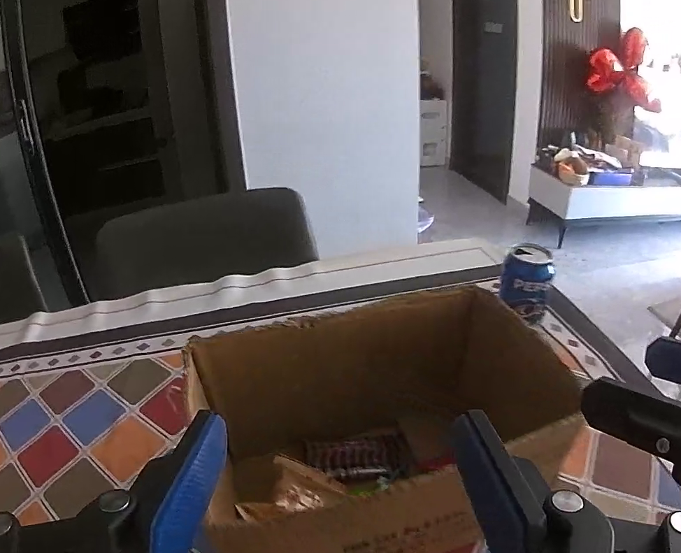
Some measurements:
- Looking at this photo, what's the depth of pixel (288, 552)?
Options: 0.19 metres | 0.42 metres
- 0.19 metres
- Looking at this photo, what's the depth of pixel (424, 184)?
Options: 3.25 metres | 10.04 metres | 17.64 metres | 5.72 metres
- 3.25 metres
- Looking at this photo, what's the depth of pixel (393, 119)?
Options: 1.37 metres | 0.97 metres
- 1.37 metres
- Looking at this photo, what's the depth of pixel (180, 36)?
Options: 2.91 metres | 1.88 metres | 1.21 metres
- 1.21 metres
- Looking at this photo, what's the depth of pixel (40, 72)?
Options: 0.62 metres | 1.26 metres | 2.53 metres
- 2.53 metres
